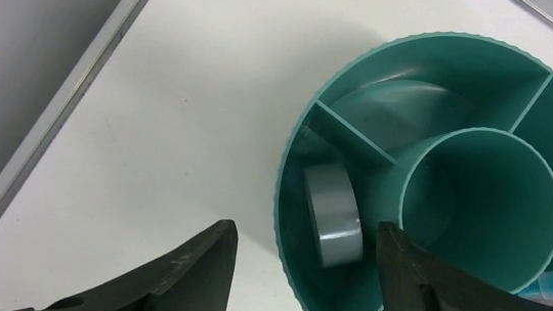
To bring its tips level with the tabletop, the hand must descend 4.2 in.
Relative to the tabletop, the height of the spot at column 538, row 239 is 4.2 in.
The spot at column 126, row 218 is 0.0 in above the tabletop.
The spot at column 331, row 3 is 0.0 in above the tabletop.
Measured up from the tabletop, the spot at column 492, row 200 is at 2.9 in.
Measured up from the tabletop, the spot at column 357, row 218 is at 3.1 in.
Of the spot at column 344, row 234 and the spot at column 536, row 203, the spot at column 344, row 234 is lower.
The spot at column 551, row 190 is 4.4 in above the tabletop.
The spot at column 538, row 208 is 4.1 in above the tabletop.
